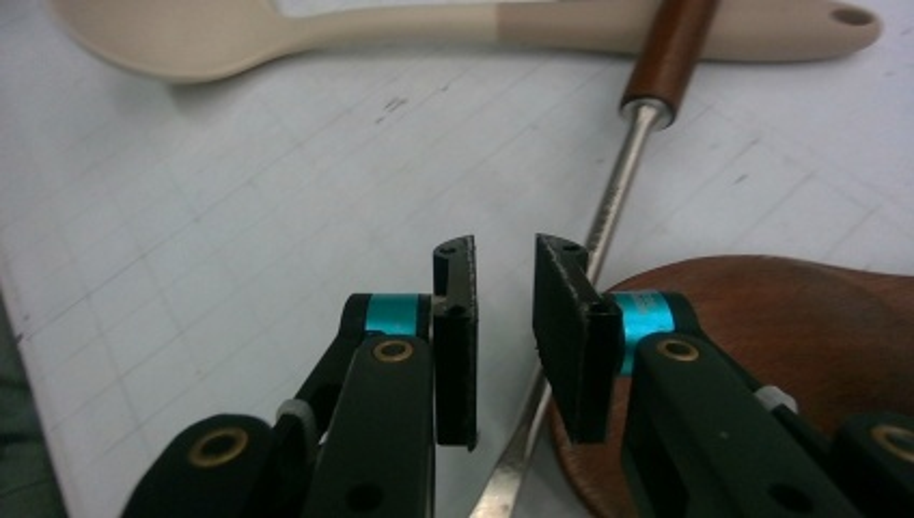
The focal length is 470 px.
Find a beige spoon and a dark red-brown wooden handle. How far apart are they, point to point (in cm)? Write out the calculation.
Beige spoon: at (179, 39), depth ~ 20.8 cm
Dark red-brown wooden handle: at (667, 59), depth ~ 14.1 cm
Difference across the image ~ 19.1 cm
Depth difference = 20.8 - 14.1 = 6.7 cm
Total distance = sqrt(difference across the image**2 + depth difference**2) = sqrt(19.1**2 + 6.7**2) = 20.2 cm
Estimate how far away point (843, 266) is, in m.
0.135
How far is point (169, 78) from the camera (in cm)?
19.2
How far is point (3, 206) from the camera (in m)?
0.199
